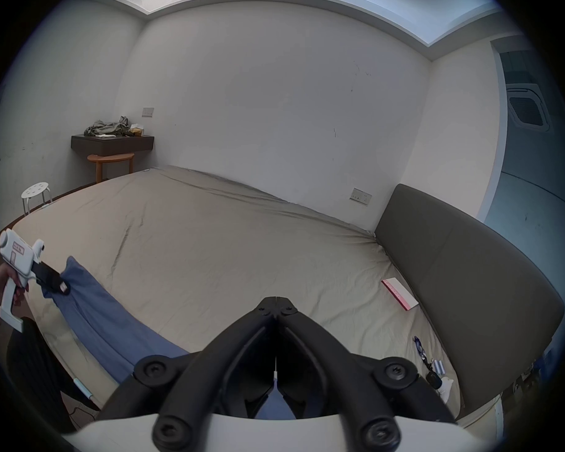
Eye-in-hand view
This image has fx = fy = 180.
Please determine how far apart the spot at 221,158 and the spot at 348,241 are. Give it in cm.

118.7 cm.

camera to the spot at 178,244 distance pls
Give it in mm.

565 mm.

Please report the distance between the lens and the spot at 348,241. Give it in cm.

109.9 cm.

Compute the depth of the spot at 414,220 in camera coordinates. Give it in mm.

918 mm.

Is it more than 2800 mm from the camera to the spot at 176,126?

No.

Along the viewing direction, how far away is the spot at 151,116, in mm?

1200 mm.

